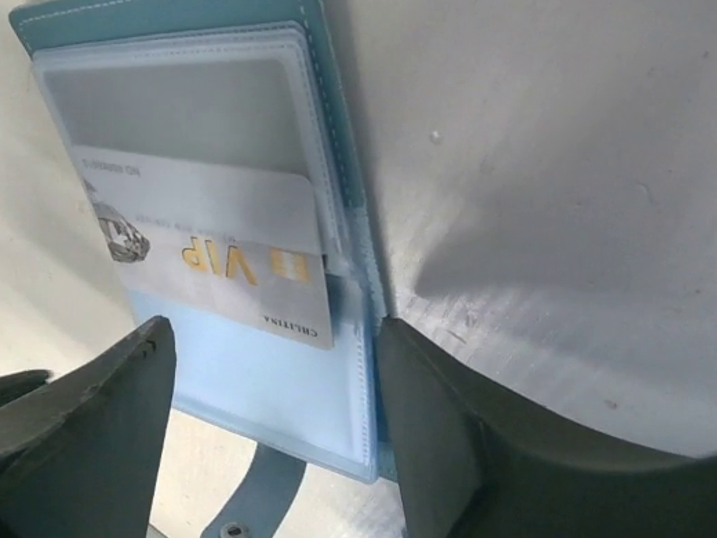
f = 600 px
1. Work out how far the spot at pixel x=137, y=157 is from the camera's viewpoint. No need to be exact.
161 mm
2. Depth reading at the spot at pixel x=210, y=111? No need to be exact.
141 mm
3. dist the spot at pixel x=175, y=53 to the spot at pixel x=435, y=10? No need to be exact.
62 mm
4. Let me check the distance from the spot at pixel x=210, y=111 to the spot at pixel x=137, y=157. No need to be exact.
34 mm
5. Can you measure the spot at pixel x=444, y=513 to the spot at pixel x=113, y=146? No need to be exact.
131 mm
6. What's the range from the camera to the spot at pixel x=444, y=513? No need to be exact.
95 mm
